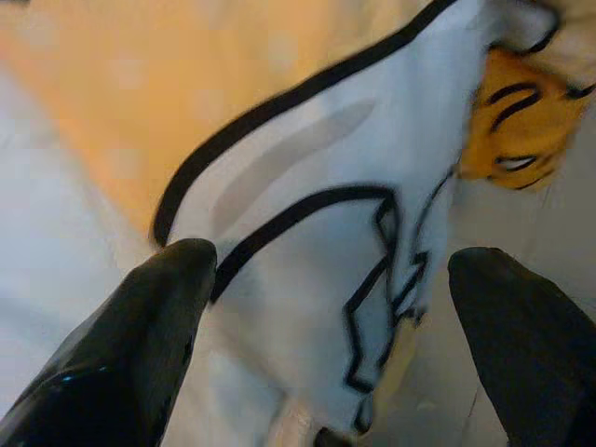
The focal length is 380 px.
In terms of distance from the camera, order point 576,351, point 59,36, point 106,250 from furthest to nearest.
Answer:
point 106,250 → point 59,36 → point 576,351

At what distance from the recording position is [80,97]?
9.8 cm

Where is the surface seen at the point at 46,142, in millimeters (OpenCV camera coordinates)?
(-69, -22, 102)

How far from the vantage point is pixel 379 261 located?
149 millimetres

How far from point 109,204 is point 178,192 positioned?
2.1 centimetres

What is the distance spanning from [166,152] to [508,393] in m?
0.10

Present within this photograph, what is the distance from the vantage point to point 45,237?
0.12 metres

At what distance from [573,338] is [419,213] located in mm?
103

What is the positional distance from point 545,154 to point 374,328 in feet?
0.68

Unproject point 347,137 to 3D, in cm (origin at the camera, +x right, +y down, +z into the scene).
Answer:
(1.5, -2.8, 12.2)

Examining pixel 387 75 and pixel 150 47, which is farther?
pixel 387 75

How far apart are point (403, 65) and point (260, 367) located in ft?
0.39

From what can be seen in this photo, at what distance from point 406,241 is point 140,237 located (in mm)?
105

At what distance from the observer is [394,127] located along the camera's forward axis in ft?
0.43

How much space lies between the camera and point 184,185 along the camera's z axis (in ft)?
0.35

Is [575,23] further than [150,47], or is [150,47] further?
[575,23]

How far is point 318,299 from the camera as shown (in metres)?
0.13

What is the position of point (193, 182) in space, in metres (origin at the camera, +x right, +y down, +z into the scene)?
(-0.030, -0.012, 0.108)

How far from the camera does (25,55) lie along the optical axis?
0.309 ft

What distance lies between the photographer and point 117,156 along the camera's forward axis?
10.4 cm

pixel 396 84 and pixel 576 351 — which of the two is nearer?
pixel 576 351

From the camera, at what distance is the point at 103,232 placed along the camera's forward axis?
4.51 inches

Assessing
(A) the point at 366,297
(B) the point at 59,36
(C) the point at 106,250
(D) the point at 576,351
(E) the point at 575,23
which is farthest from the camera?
(E) the point at 575,23
